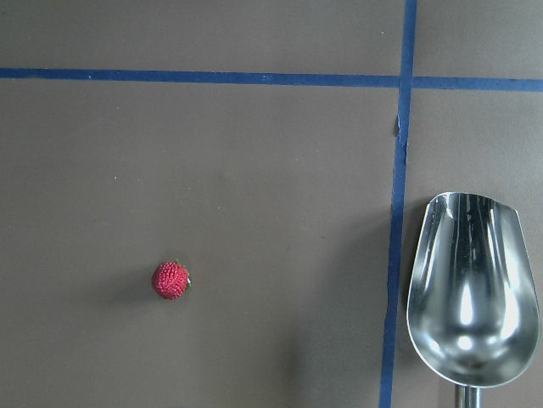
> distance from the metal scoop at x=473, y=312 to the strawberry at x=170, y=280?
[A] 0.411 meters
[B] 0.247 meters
B
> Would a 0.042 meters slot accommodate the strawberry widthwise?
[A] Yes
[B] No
A
